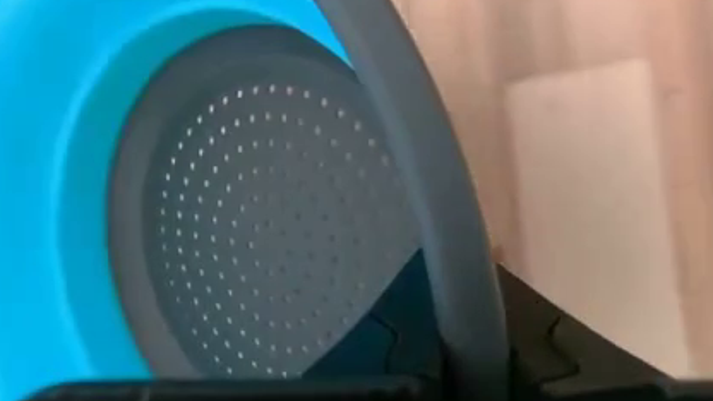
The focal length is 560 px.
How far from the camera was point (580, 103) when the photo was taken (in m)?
0.161

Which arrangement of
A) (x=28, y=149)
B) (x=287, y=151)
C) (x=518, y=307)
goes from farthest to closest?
(x=28, y=149), (x=287, y=151), (x=518, y=307)

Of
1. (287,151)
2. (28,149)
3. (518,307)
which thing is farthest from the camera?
(28,149)

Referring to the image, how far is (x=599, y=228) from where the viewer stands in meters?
0.161

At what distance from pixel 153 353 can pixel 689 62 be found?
0.180 m

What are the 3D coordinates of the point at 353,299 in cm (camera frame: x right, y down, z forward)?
(0.0, 2.4, 14.0)

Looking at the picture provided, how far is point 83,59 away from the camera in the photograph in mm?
159

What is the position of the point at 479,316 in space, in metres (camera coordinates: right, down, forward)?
(0.015, 0.014, 0.068)

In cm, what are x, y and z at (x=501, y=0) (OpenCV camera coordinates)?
(4.6, -6.4, 17.1)

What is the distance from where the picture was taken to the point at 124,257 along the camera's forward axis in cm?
17.9

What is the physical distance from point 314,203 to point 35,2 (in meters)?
0.090

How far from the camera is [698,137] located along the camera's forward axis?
5.77 inches

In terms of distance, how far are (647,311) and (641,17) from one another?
0.279ft

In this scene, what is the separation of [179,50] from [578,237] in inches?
5.06

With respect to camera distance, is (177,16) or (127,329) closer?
(177,16)

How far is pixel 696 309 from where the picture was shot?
0.150 meters

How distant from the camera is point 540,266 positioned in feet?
0.560

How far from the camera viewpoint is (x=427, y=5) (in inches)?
7.22

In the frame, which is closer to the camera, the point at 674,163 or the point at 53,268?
the point at 674,163

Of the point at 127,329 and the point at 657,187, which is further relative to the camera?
the point at 127,329

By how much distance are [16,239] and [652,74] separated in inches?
7.61

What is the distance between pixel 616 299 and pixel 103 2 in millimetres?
165

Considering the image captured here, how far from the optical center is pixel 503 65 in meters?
0.172
